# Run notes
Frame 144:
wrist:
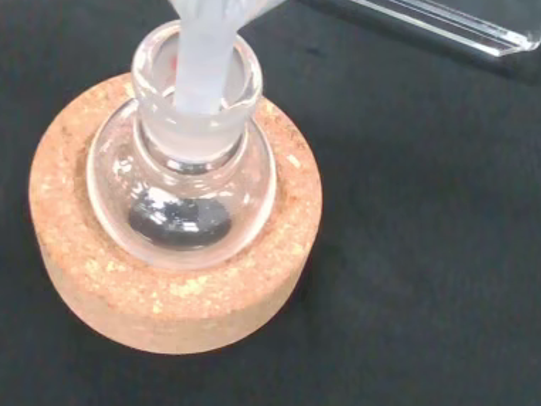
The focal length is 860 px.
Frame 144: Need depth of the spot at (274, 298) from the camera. 24 centimetres.
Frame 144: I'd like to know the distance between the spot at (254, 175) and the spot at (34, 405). 8 centimetres.
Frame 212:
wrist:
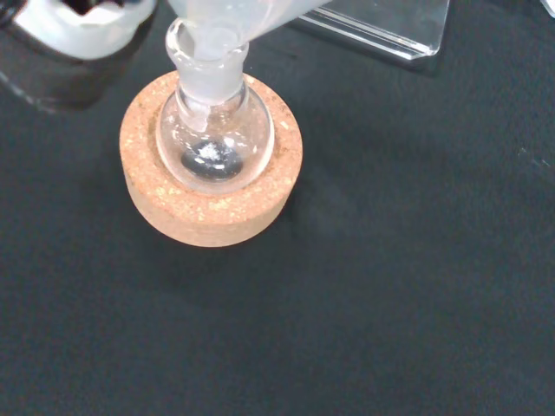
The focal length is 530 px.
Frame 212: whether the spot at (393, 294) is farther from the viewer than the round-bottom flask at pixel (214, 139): Yes.
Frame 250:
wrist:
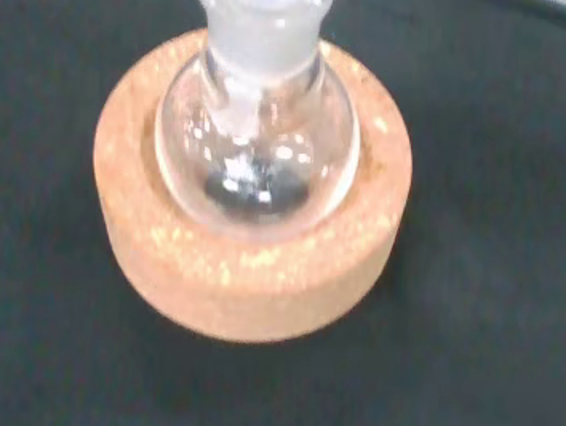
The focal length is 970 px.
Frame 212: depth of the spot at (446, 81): 30 centimetres.
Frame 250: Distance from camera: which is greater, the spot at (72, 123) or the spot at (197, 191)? The spot at (72, 123).
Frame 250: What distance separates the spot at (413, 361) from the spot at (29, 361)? 10 centimetres.
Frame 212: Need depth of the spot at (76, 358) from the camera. 21 centimetres.
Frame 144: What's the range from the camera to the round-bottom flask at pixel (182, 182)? 22 centimetres.
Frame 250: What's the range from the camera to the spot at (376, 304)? 26 centimetres.
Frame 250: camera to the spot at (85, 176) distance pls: 27 centimetres.
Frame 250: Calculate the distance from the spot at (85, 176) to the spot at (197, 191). 5 centimetres.
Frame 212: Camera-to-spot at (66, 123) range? 25 centimetres.
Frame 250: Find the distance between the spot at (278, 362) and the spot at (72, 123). 9 centimetres.
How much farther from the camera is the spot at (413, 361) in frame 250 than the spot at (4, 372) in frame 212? 4 centimetres.
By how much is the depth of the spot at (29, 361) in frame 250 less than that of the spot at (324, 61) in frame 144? 6 centimetres.
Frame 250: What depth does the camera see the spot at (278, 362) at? 25 centimetres.
